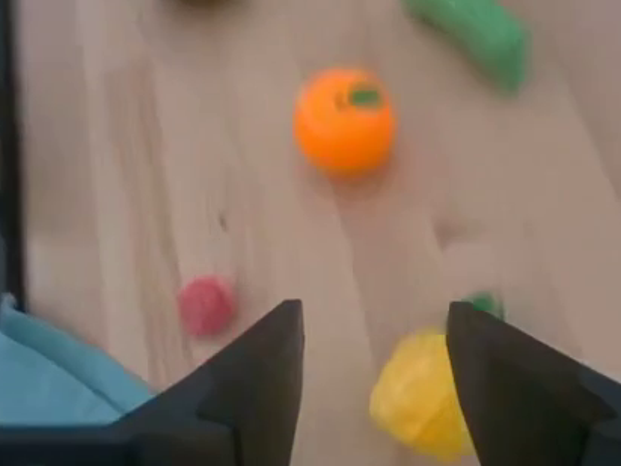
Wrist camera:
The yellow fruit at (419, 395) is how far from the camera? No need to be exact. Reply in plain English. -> Roughly 20 centimeters.
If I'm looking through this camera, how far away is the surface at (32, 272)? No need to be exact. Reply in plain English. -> It's roughly 30 centimeters from the lens.
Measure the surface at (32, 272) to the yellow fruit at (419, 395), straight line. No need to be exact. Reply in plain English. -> Estimated: 24 centimeters.
